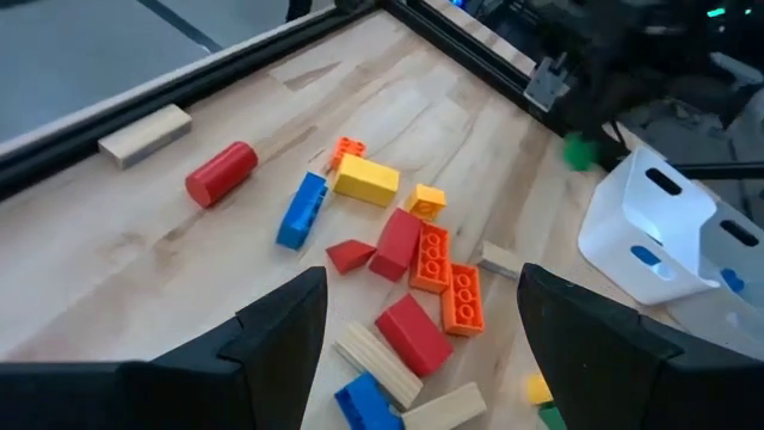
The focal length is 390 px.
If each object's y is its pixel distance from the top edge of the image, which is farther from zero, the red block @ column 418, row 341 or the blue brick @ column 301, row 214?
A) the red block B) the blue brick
A
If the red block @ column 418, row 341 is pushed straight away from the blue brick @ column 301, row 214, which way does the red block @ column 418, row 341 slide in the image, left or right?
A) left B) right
B
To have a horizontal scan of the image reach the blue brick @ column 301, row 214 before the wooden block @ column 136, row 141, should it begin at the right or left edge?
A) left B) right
B
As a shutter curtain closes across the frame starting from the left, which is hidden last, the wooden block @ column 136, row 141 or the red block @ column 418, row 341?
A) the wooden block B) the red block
B
